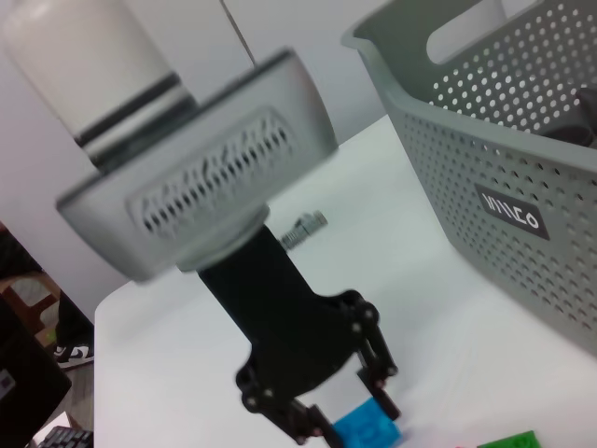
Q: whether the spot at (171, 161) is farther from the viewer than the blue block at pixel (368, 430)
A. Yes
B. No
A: B. No
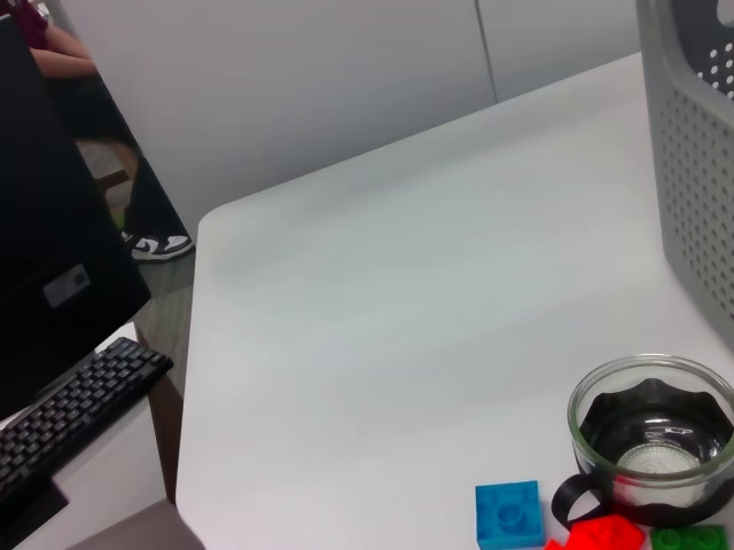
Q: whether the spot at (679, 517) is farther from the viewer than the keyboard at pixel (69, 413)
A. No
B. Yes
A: A. No
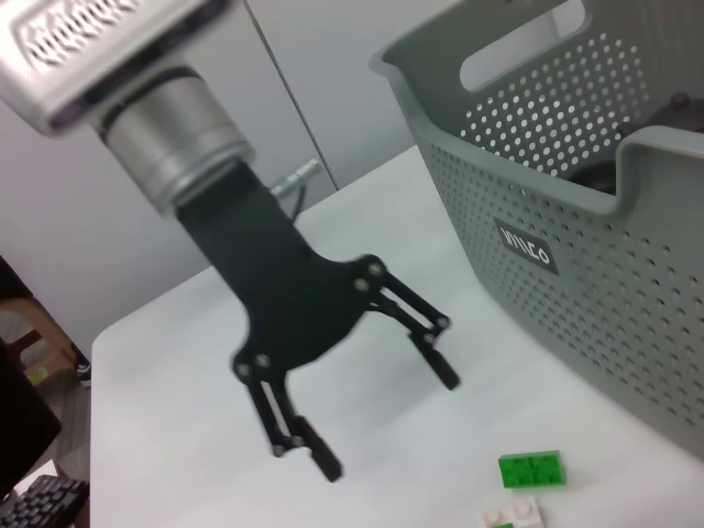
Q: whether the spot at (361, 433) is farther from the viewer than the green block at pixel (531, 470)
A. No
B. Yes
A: B. Yes
